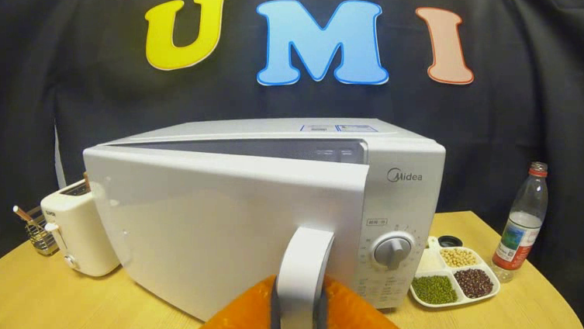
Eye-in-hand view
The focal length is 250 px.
Along the camera's viewing axis, point (288, 1) is 57.3 centimeters out.
The camera sees the microwave at (399, 199) at a depth of 19.5 centimeters.
The image puts point (226, 240) at a depth of 14.2 centimeters.
In this image, the depth of point (417, 323) is roughly 22.2 centimeters.
